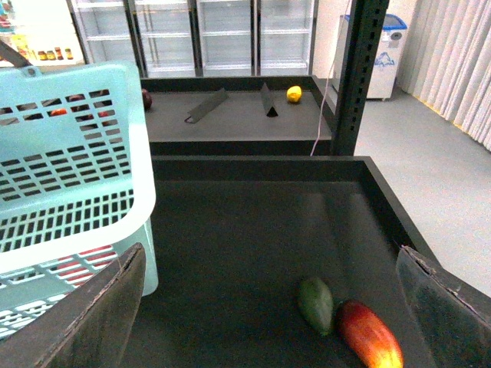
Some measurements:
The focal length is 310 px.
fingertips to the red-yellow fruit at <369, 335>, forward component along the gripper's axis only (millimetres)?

192 mm

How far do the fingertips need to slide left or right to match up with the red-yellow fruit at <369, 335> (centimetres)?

right: 16.7 cm

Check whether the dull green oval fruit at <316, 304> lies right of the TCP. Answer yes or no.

yes

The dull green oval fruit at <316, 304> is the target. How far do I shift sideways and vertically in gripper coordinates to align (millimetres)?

right: 103 mm, down: 332 mm

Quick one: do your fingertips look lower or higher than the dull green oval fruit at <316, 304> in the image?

higher

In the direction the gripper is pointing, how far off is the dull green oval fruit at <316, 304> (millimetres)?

249 mm

